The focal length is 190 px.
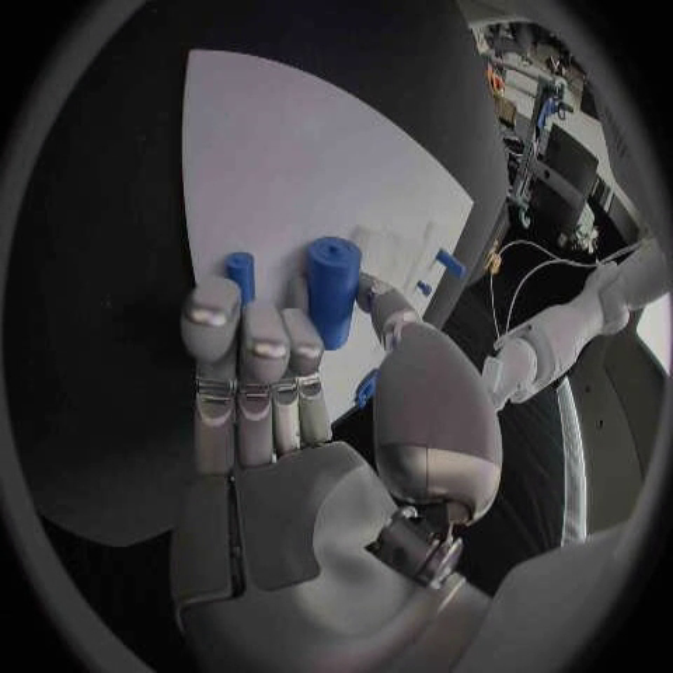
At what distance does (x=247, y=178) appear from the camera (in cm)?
7.0

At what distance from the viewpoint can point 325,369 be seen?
0.219 meters

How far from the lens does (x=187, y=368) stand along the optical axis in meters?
0.104

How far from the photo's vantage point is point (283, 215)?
0.092 m

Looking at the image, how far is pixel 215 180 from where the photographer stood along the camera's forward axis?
0.202ft

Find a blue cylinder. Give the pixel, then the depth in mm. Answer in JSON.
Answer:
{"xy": [335, 288], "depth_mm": 111}

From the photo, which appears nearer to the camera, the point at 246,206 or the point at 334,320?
the point at 246,206

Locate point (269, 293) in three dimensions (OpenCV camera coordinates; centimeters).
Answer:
(-3.9, -2.2, 11.6)

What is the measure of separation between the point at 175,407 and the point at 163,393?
0.017 meters

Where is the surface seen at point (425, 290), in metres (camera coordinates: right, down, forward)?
(0.128, -0.049, 0.235)

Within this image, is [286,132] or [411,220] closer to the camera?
[286,132]

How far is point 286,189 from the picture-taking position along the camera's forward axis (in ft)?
0.278

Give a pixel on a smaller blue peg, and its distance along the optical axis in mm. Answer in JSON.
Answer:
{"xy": [241, 265], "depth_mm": 79}

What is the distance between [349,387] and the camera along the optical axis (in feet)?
1.030

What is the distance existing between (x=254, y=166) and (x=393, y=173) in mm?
101

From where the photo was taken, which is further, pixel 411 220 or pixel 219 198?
pixel 411 220

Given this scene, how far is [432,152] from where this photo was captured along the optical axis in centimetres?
12.5

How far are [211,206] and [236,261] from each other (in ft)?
0.079

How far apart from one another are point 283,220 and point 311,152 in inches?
1.32
